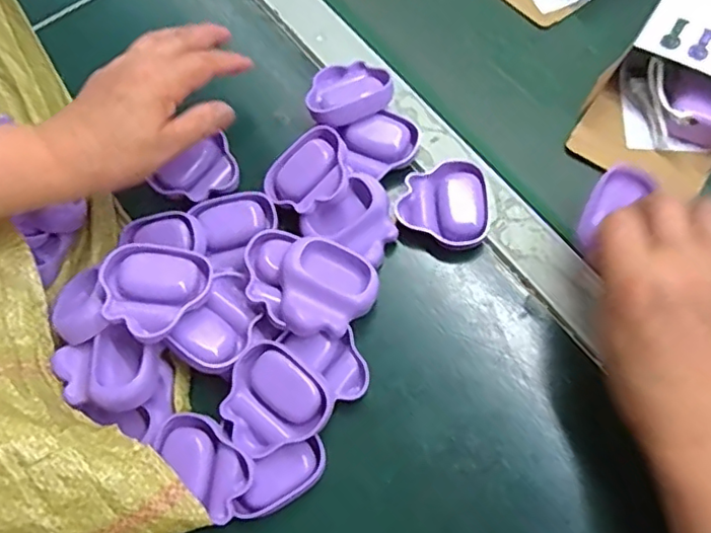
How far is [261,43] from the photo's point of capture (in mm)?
492

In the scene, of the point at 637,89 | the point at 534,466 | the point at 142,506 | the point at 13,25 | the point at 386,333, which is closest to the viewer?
the point at 142,506

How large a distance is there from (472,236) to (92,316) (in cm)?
24.1

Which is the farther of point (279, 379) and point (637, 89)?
point (637, 89)

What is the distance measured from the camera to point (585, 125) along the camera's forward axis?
1.449 feet

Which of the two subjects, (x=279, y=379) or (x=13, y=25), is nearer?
(x=279, y=379)

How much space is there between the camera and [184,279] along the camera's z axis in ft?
1.20

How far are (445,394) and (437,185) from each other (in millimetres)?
140

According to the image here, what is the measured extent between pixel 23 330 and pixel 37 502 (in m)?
0.11

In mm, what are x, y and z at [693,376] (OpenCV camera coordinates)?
(158, 52, 277)

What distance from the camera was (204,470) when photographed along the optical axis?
1.110ft

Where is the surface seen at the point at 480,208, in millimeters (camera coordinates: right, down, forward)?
(83, -38, 396)

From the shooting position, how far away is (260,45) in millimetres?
491

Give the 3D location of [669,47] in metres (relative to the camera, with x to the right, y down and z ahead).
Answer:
(0.209, -0.146, 0.400)

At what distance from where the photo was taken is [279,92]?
0.47 meters

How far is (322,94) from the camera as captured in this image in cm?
44.5

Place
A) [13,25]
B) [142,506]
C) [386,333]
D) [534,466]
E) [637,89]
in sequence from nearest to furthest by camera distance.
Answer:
[142,506] → [534,466] → [386,333] → [637,89] → [13,25]

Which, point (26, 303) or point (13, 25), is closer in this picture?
point (26, 303)

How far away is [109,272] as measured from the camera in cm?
36.0

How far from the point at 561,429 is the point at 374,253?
0.16 metres

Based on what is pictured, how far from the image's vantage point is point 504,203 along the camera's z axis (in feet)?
1.37

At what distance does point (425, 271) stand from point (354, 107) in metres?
0.13

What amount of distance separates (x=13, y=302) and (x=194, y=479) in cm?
15.5
